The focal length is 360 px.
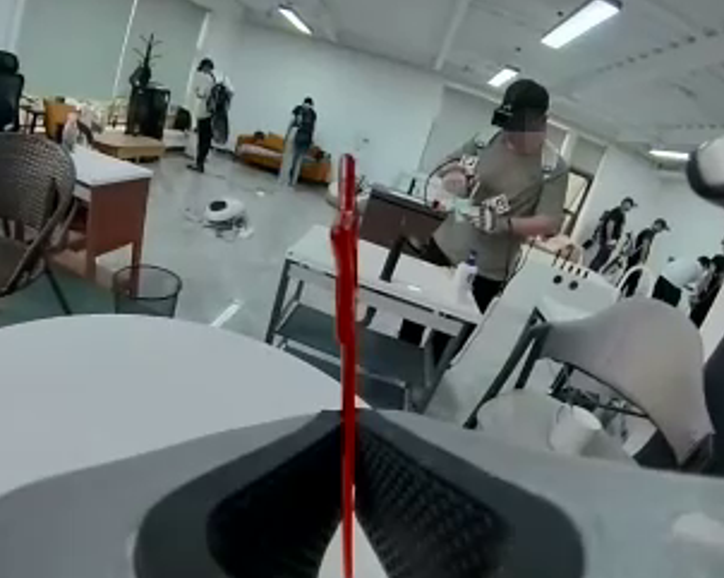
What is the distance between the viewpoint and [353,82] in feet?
14.685

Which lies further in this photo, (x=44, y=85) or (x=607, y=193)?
(x=607, y=193)

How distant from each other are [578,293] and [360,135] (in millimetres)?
3459

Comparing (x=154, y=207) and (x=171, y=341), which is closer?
(x=171, y=341)

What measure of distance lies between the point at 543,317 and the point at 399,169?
3.786m

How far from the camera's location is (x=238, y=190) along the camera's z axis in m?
4.443

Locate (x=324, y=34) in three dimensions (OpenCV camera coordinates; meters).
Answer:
(-0.509, -3.540, 4.267)

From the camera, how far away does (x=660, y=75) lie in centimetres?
269.3

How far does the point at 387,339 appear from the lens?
5.397 ft

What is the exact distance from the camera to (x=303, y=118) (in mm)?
4561

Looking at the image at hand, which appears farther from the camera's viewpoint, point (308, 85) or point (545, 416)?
point (308, 85)

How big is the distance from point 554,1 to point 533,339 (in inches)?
125.83

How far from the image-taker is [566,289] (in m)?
3.681

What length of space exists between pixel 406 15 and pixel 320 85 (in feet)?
5.023

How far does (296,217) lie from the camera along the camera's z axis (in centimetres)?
428.1

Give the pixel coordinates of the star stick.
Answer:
[346, 396]

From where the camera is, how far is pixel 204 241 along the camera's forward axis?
2884mm

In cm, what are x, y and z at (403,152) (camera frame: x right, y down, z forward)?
(59.7, -189.6, 476.7)
